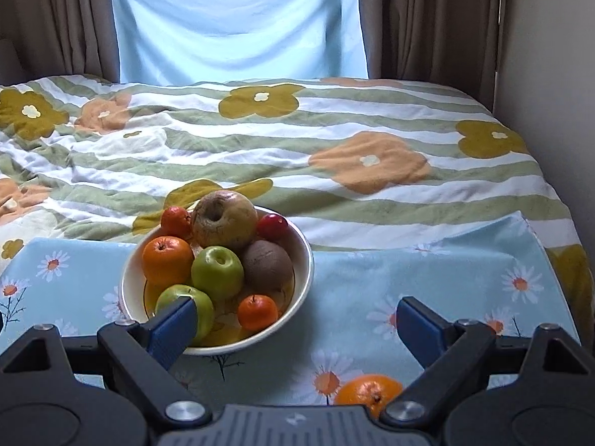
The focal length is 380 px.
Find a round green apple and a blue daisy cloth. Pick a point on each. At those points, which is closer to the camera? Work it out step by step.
Round green apple: at (218, 273), depth: about 33.6 cm
Blue daisy cloth: at (492, 273), depth: about 37.3 cm
Comparison: 33.6 < 37.3
Answer: round green apple
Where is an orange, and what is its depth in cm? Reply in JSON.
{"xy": [375, 391], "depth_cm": 24.0}
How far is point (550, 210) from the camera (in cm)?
65.0
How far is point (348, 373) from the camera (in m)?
0.302
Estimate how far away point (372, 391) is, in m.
0.241
